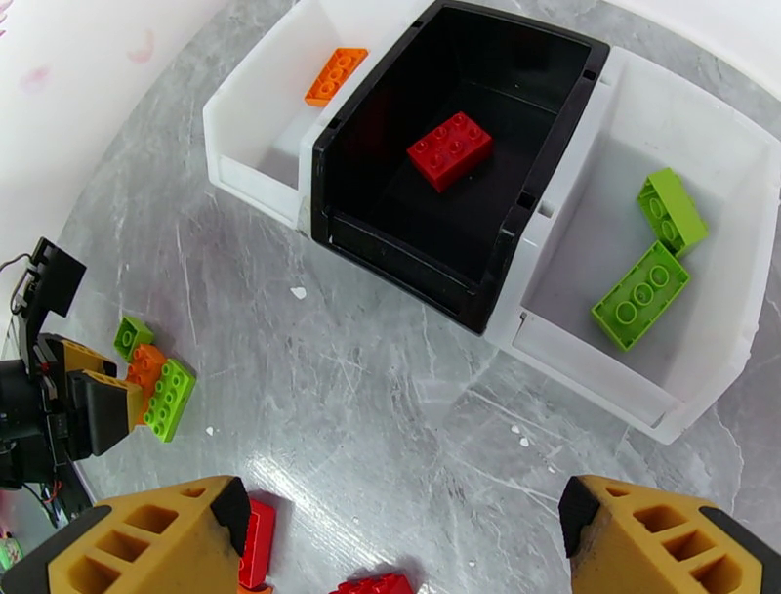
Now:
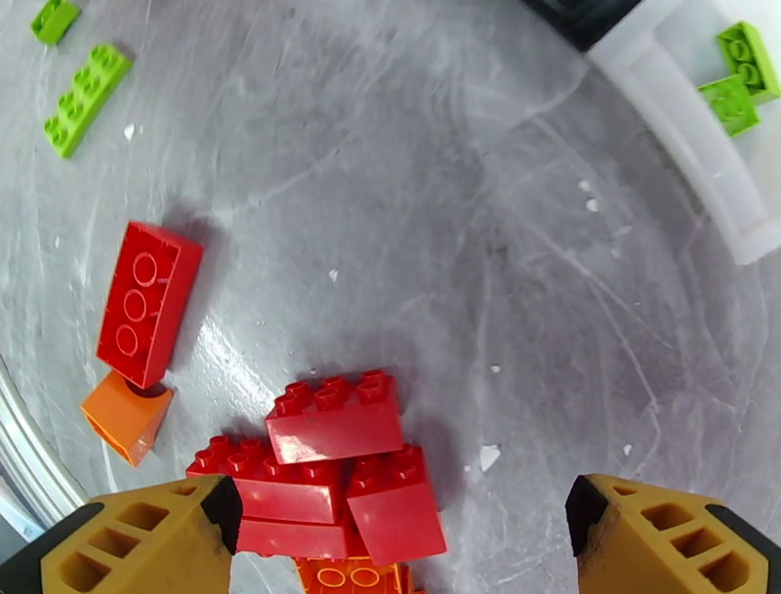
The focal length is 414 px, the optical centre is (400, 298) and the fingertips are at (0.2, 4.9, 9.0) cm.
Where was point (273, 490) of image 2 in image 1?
out of view
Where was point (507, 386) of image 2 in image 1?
[482, 573]
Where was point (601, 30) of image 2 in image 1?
[484, 319]
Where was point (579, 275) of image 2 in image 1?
[522, 494]
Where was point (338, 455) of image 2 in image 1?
out of view
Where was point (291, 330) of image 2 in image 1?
[338, 552]
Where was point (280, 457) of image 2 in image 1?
out of view
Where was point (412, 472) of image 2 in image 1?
out of view
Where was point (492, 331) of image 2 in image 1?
[463, 542]
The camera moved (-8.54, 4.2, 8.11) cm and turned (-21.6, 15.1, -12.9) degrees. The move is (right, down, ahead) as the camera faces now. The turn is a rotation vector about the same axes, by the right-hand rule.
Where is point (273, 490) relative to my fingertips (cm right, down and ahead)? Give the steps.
Match in image 1: out of view, so can't triangulate
Depth by eye ~ 14.0 cm
Right of the camera ~ -4.9 cm
Down from the camera ~ 7.4 cm
From the fingertips = (right, down, depth) - fingertips = (-4.9, 7.4, 14.0) - (0.2, 4.9, 9.0) = (-5.1, 2.5, 5.0) cm
Would closing now pinch that exact spot? no
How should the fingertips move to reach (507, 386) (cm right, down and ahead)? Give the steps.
Match in image 1: (482, 573)
Lens distortion: small
With the camera's turn undone = (482, 573) rotated by (21.6, -15.1, 12.9) degrees = (330, 384)
Parallax in x = 330 - 507 = -177 px
Pixels from centre = 330 - 400 = -70 px
Depth = (focal length * move right - pixels from centre * move ahead) / parallax = (414 * (-8.54) - (-70) * 8.11) / (-177) = (-3535.56 - (-567.7)) / (-177) = -2967.86 / (-177) = 16.8 cm
Right of the camera ~ 4.5 cm
Down from the camera ~ 3.7 cm
From the fingertips = (right, down, depth) - fingertips = (4.5, 3.7, 16.8) - (0.2, 4.9, 9.0) = (4.3, -1.2, 7.8) cm
Would closing now pinch that exact spot? no
